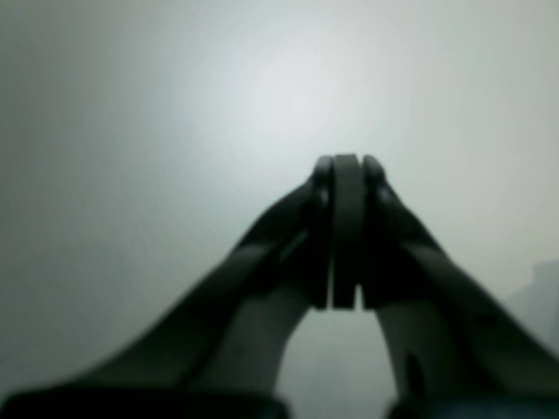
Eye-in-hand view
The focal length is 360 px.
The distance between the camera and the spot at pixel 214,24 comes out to 20.6 centimeters.
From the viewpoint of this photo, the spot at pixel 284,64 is 20.9 centimeters away.
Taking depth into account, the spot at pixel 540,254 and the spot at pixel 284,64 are 20.5 centimeters apart.
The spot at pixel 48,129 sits 18.4 centimeters from the camera.
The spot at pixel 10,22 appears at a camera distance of 18.9 centimeters.
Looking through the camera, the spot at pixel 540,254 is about 21.8 centimeters away.
